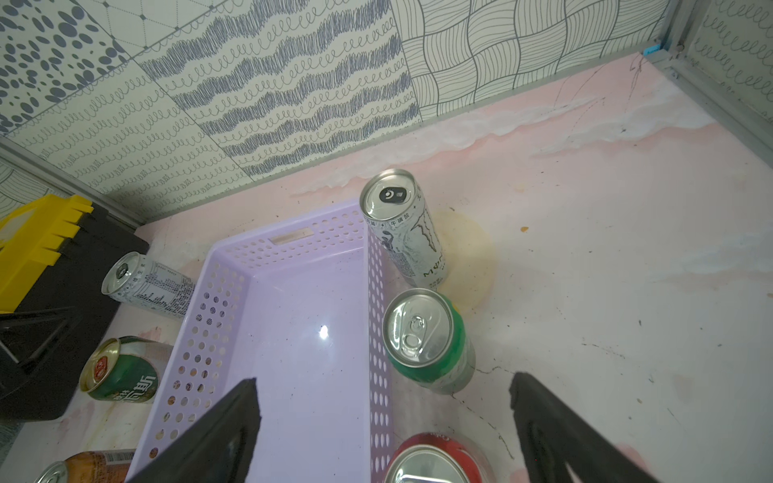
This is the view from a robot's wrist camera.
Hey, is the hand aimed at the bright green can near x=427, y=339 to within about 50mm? no
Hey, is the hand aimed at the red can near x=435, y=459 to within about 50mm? no
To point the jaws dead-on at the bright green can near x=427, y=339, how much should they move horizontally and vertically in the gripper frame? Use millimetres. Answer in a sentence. You'd move 31mm right and 61mm down.
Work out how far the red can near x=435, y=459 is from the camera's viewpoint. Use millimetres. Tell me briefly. Roughly 159mm.
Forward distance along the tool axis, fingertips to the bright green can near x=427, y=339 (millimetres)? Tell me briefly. Looks like 82mm.
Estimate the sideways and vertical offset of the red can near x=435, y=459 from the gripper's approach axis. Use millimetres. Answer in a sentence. You'd move 30mm right and 93mm down.
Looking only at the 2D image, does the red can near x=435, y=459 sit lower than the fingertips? Yes.
